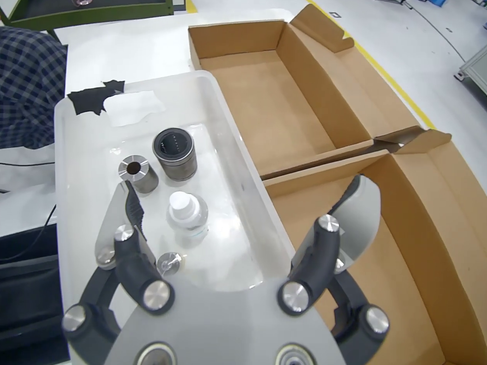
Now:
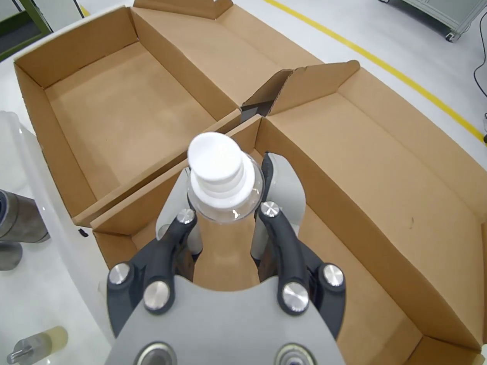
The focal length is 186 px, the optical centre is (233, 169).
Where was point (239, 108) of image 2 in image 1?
[372, 139]
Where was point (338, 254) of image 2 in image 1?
[403, 280]
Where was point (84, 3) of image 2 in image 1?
out of view
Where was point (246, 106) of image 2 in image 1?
[375, 139]
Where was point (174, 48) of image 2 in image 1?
[323, 72]
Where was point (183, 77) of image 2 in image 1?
[314, 95]
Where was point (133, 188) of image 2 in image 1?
[287, 168]
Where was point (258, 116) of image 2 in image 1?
[386, 151]
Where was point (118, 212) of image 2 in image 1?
[276, 182]
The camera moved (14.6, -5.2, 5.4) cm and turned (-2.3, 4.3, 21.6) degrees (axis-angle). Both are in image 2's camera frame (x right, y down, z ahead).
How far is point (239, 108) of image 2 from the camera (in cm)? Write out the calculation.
Same point in image 1: (372, 139)
Lens distortion: too large to triangulate
Depth ≈ 22.1 cm
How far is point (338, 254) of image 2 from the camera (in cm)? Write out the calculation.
Same point in image 1: (403, 280)
Lens distortion: too large to triangulate
Depth ≈ 22.1 cm
